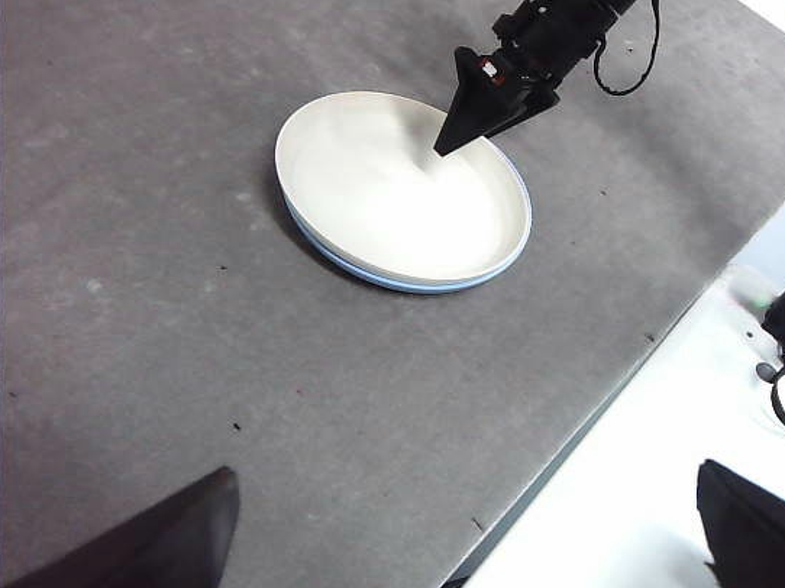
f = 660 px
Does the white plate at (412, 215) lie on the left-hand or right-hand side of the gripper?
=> Left.
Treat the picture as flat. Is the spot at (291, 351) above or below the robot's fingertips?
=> Above.
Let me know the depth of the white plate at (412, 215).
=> Around 53cm.
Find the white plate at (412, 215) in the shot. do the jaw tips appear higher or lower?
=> Lower.
